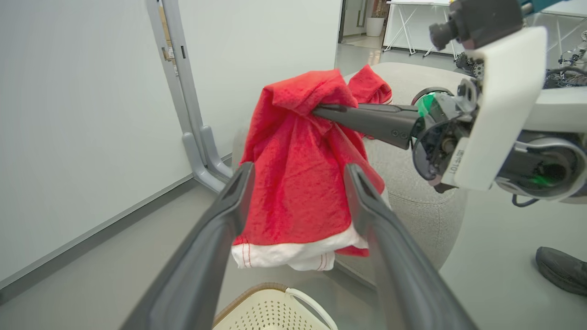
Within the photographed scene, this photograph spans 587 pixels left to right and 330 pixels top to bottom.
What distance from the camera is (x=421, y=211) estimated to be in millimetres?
371

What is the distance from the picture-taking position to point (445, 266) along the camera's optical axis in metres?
0.618

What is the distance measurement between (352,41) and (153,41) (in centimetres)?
458.5

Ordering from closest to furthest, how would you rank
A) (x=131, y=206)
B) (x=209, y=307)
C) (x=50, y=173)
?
(x=209, y=307) < (x=50, y=173) < (x=131, y=206)

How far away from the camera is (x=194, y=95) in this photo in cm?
72.4

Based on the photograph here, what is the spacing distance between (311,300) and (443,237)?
25.1 cm

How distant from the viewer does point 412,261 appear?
0.201ft

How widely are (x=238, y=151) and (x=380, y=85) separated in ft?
1.201

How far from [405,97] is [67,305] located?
1.043 meters

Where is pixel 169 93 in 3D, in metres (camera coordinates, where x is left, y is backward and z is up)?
(0.371, -0.661, 0.193)

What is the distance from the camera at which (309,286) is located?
22.46 inches

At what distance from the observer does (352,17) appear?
168.67 inches

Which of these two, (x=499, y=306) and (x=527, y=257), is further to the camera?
(x=527, y=257)

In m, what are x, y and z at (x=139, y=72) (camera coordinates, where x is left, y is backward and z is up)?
(0.408, -0.577, 0.225)

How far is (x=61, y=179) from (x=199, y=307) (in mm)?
703

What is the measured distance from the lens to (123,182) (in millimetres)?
632

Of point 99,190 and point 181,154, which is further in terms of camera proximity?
point 181,154

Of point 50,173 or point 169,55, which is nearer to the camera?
point 50,173

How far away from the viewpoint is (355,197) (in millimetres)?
91

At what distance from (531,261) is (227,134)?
1075mm

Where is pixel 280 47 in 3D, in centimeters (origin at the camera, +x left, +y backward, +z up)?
(6.1, -96.3, 47.6)

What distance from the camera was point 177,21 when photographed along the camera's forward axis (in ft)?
1.992

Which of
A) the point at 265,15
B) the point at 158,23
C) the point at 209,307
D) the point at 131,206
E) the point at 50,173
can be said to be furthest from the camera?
the point at 265,15
